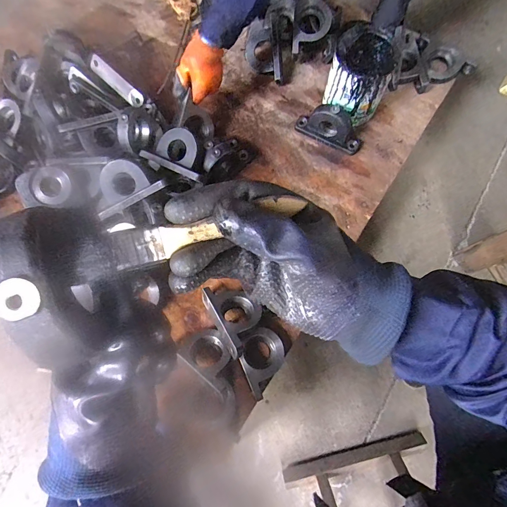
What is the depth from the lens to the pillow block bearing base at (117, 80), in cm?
74.8
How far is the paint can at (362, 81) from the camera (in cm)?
71.5
